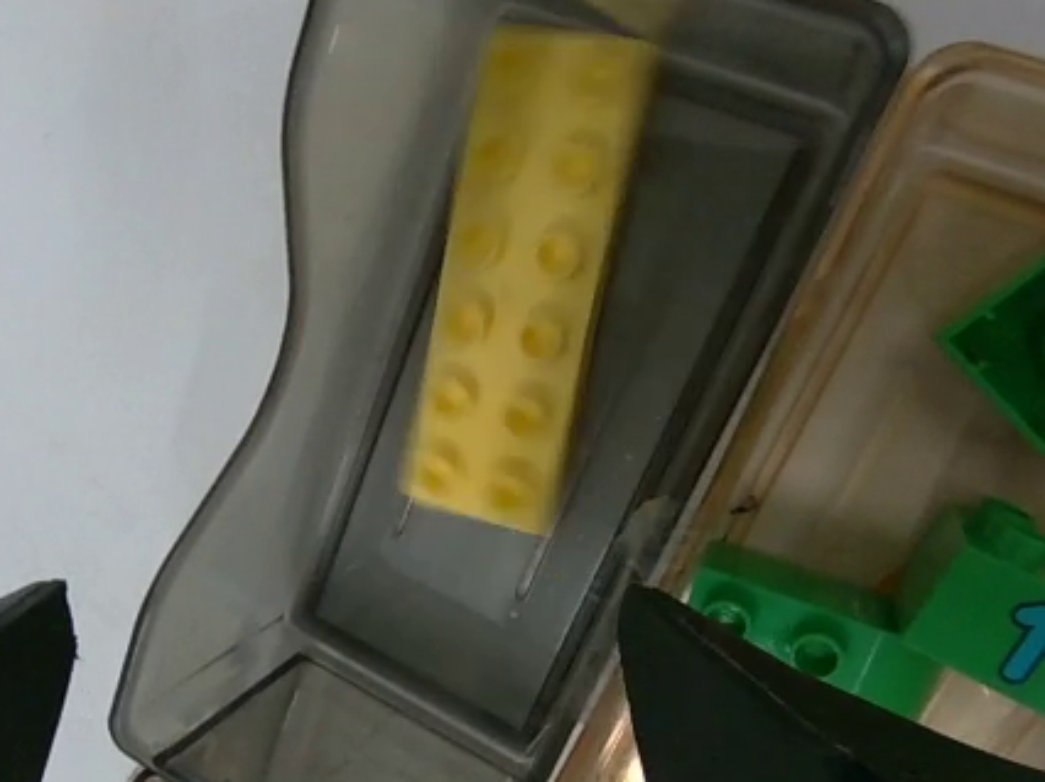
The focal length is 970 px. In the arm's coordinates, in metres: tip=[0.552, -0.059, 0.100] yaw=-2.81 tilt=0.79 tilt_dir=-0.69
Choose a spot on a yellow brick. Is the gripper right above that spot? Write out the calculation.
Yellow brick: pixel (526, 278)
Where the gripper would land: (486, 526)
Offset right in the image ≈ 0.006 m
Offset up in the image ≈ 0.051 m
Image right, in the arm's axes = (cos(yaw), sin(yaw)) = (cos(-2.81), sin(-2.81)) = (-0.946, -0.326)
Image up, in the arm's axes = (-sin(yaw), cos(yaw)) = (0.326, -0.946)
Move = offset right * image right + offset up * image up = 0.006 * (-0.946, -0.326) + 0.051 * (0.326, -0.946) = (0.011, -0.050) m
Target = tip + move = (0.552, -0.059) + (0.011, -0.050) = (0.563, -0.109) m
Distance to move = sqrt(0.011^2 + (-0.050)^2) = 0.051 m
Lined up (within 0.02 m)? 0.051 >= 0.02, so no
